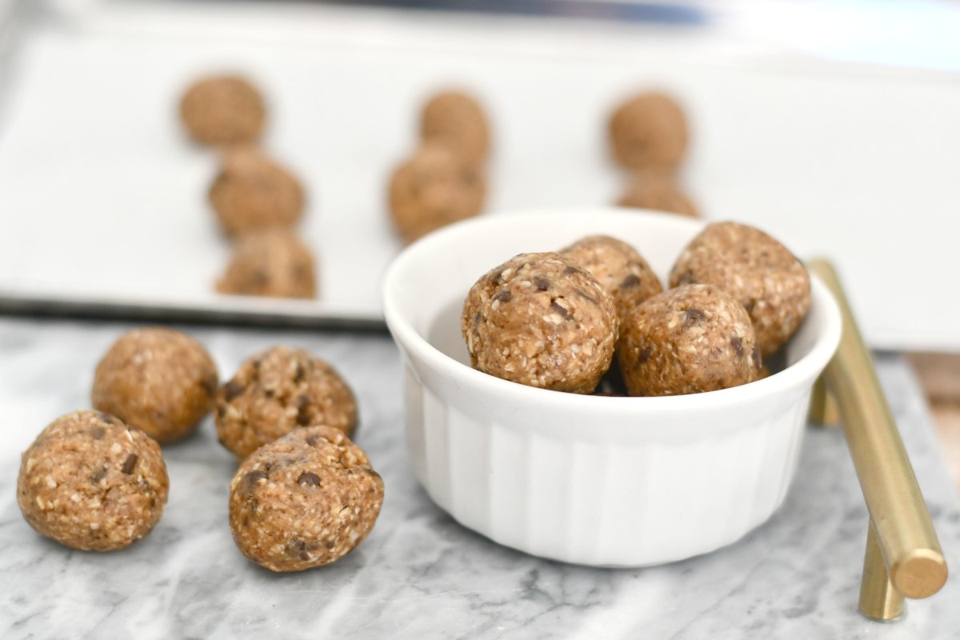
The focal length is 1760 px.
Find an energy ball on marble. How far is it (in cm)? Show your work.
Location: (304, 501)
Edge pixels: (235, 542), (368, 462)
Apparent span = sqrt((368 - 235)^2 + (542 - 462)^2) = 155 px
Real span ≈ 3.3 cm
Distance from the camera = focal length * real span / apparent span = 1760 * 3.3 / 155 = 37.5 cm
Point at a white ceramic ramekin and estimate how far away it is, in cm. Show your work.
Location: (587, 439)
Edge pixels: (388, 324), (783, 494)
Apparent span = sqrt((783 - 388)^2 + (494 - 324)^2) = 430 px
Real span ≈ 9.5 cm
Distance from the camera = focal length * real span / apparent span = 1760 * 9.5 / 430 = 38.9 cm
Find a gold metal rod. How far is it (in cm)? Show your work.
Location: (882, 462)
Edge pixels: (818, 260), (925, 597)
Apparent span = sqrt((925 - 818)^2 + (597 - 260)^2) = 354 px
Real span ≈ 7.6 cm
Distance from the camera = focal length * real span / apparent span = 1760 * 7.6 / 354 = 37.8 cm
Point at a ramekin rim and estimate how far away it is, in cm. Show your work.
Location: (606, 403)
Edge pixels: (387, 318), (817, 372)
Apparent span = sqrt((817 - 387)^2 + (372 - 318)^2) = 433 px
Real span ≈ 9.3 cm
Distance from the camera = focal length * real span / apparent span = 1760 * 9.3 / 433 = 37.8 cm
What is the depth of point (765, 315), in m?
0.41
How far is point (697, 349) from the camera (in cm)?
37.7
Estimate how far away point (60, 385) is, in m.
0.47
